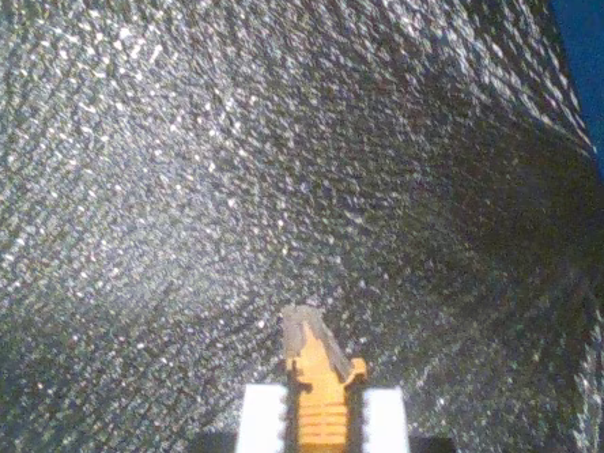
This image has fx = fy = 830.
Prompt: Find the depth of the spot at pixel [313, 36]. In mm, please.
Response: 445

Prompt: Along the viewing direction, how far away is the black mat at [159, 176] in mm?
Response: 415

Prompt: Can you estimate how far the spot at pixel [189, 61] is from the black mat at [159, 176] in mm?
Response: 63

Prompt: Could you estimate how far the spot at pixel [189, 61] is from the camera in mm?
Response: 430

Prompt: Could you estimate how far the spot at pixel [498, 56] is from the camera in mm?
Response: 463

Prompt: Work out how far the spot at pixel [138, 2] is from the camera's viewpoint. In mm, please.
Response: 431

